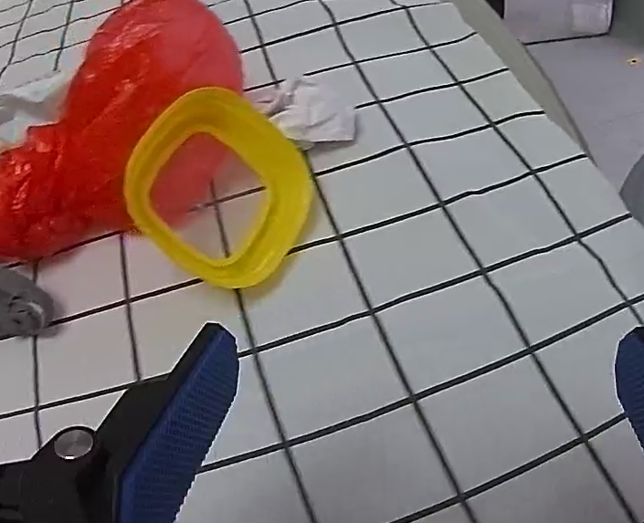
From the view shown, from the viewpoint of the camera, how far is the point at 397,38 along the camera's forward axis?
31.7 cm

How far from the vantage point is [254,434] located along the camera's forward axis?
0.617 feet

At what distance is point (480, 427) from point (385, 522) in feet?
0.15

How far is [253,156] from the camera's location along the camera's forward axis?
0.24m

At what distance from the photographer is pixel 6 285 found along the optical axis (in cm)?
21.0

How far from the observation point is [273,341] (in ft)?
0.68

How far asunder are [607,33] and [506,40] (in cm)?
159.0

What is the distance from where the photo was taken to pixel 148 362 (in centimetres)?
20.8

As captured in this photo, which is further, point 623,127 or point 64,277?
point 623,127

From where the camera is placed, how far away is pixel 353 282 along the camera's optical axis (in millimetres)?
220

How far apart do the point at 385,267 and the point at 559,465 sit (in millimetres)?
101

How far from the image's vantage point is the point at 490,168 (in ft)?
0.81

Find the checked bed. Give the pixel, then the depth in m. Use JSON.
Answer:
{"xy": [336, 393], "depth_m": 0.194}

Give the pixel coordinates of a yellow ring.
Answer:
[217,193]

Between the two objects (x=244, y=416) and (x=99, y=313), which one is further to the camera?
(x=99, y=313)

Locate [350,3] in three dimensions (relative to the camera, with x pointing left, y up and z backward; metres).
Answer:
(-0.015, 0.172, -0.346)

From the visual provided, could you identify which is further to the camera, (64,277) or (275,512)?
(64,277)

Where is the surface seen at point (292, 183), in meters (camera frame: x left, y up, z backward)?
(0.013, 0.033, -0.235)

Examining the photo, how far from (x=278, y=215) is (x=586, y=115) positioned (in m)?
1.34

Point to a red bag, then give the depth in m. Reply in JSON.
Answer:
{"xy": [108, 129], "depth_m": 0.203}
